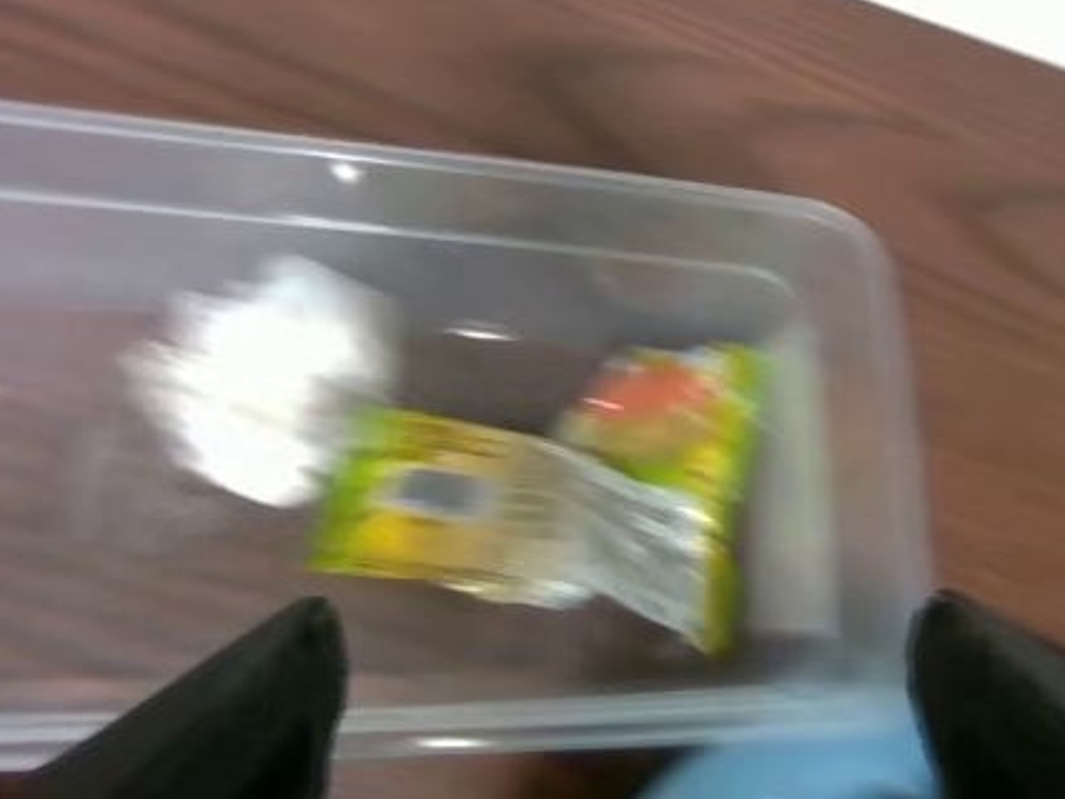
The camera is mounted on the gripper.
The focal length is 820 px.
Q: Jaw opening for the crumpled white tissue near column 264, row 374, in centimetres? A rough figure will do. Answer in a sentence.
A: The crumpled white tissue near column 264, row 374 measures 7 centimetres across.
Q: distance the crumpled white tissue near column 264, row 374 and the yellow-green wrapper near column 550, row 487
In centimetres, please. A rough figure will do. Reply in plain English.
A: Straight-line distance, the crumpled white tissue near column 264, row 374 to the yellow-green wrapper near column 550, row 487: 9 centimetres.
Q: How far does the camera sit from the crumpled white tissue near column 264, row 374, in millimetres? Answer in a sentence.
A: The estimated depth of the crumpled white tissue near column 264, row 374 from the camera is 250 millimetres.
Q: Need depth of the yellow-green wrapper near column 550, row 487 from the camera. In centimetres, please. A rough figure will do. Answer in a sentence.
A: The yellow-green wrapper near column 550, row 487 appears at a camera distance of 25 centimetres.
